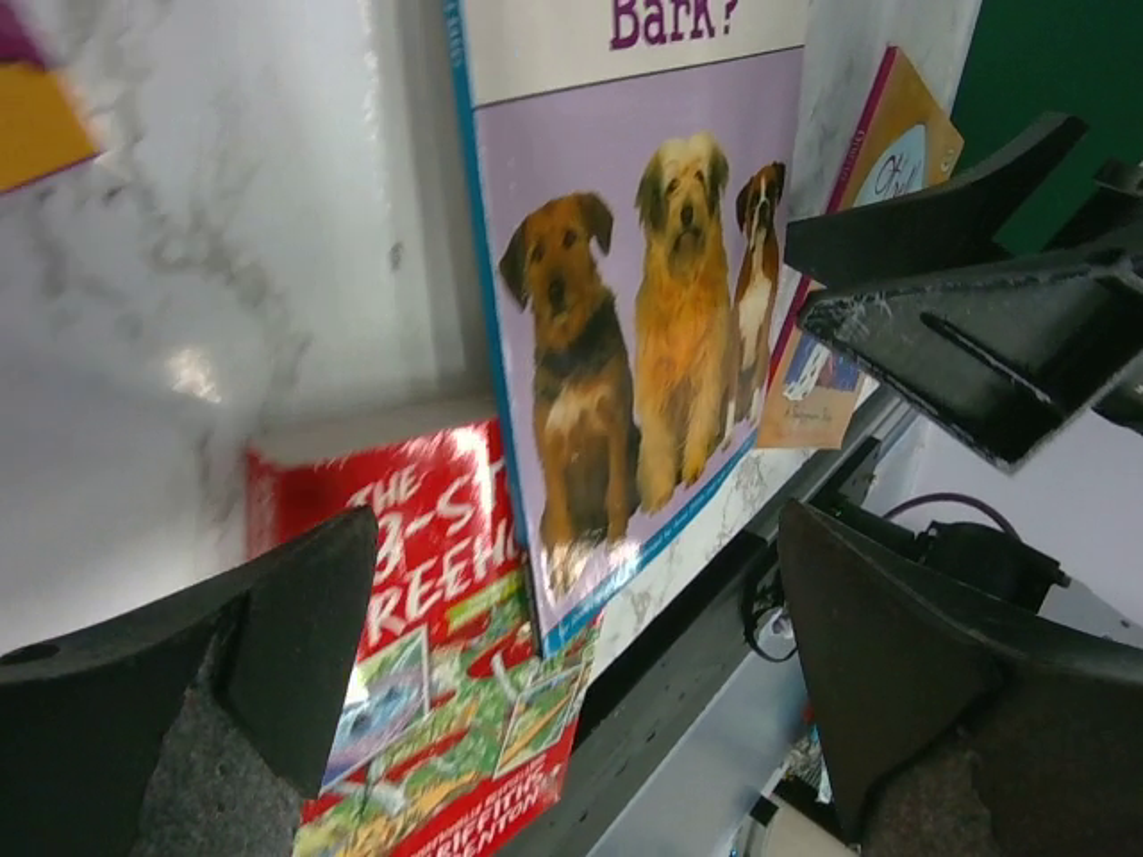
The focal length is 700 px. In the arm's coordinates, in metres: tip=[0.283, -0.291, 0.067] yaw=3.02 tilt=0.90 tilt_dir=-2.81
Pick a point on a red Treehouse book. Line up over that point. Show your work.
Red Treehouse book: at (450, 750)
Where the gripper would land: (451, 451)
Offset right in the picture ≈ -0.009 m
Offset up in the picture ≈ -0.112 m
Picture right, in the arm's axes = (cos(yaw), sin(yaw)) = (cos(3.02), sin(3.02)) = (-0.993, 0.121)
Picture up, in the arm's axes = (-sin(yaw), cos(yaw)) = (-0.121, -0.993)
Move = offset right · picture right + offset up · picture up = -0.009 · (-0.993, 0.121) + (-0.112) · (-0.121, -0.993) = (0.022, 0.110) m
Target = tip + move = (0.283, -0.291) + (0.022, 0.110) = (0.305, -0.181) m
Distance to move = √(0.022² + 0.110²) = 0.112 m
Lined up already (within 0.02 m)? 0.112 ≥ 0.02, so no
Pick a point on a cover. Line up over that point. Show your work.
Cover: at (629, 124)
Where the gripper would land: (451, 451)
Offset right in the picture ≈ 0.065 m
Offset up in the picture ≈ 0.069 m
Picture right, in the arm's axes = (cos(yaw), sin(yaw)) = (cos(3.02), sin(3.02)) = (-0.993, 0.121)
Picture up, in the arm's axes = (-sin(yaw), cos(yaw)) = (-0.121, -0.993)
Move = offset right · picture right + offset up · picture up = 0.065 · (-0.993, 0.121) + 0.069 · (-0.121, -0.993) = (-0.073, -0.061) m
Target = tip + move = (0.283, -0.291) + (-0.073, -0.061) = (0.210, -0.352) m
Distance to move = √((-0.073)² + (-0.061)²) = 0.095 m
Lined up already (within 0.02 m)? 0.095 ≥ 0.02, so no
